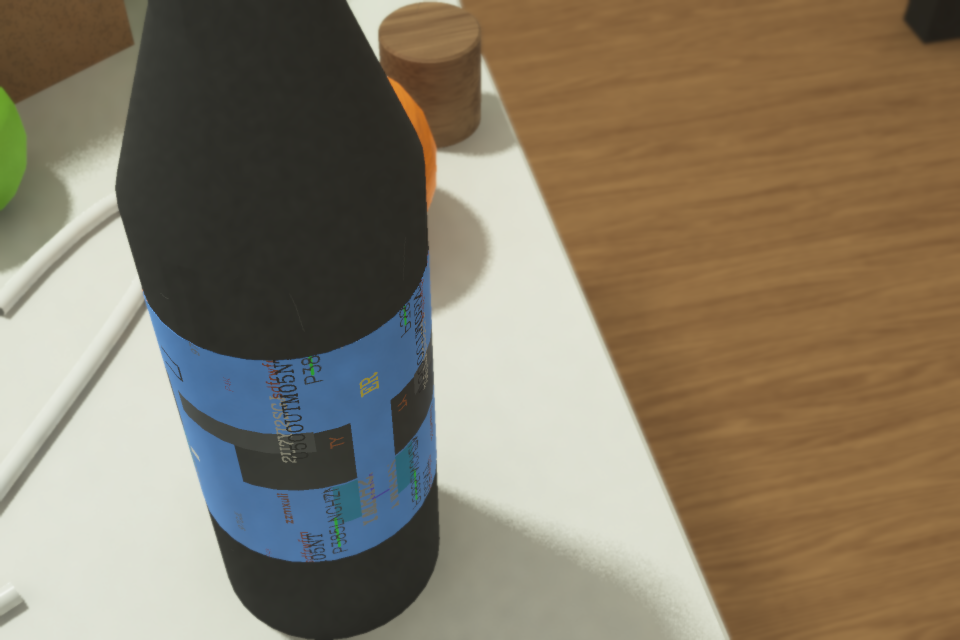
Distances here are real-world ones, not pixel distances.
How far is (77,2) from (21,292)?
131 mm

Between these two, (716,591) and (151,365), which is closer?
(151,365)

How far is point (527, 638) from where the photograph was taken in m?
0.320

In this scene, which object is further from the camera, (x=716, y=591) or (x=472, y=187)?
(x=716, y=591)

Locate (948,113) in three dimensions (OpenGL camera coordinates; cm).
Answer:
(74.7, 32.9, -192.9)

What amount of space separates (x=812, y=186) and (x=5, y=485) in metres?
1.616

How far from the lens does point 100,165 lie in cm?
44.5

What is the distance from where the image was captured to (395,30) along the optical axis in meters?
0.433

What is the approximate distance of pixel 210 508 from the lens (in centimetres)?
29.6

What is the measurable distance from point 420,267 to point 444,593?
0.119 metres

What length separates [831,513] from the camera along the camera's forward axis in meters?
1.428

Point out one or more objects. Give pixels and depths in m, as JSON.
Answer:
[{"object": "cylinder", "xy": [436, 65], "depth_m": 0.423}]

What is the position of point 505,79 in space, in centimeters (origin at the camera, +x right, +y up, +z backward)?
(4.2, 39.4, -198.3)

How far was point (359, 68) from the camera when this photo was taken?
212 mm

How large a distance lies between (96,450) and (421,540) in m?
0.112

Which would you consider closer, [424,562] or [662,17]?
[424,562]

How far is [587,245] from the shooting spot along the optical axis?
172.6 cm

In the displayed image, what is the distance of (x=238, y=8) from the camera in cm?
19.1
